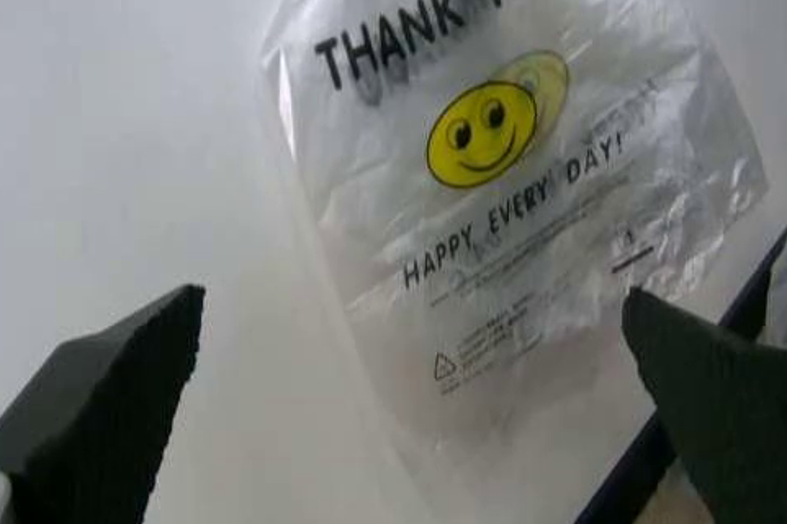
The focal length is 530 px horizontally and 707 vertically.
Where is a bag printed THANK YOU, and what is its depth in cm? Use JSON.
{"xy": [501, 202], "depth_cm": 45.4}
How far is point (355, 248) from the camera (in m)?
0.418
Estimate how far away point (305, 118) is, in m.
0.402
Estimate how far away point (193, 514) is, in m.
0.400
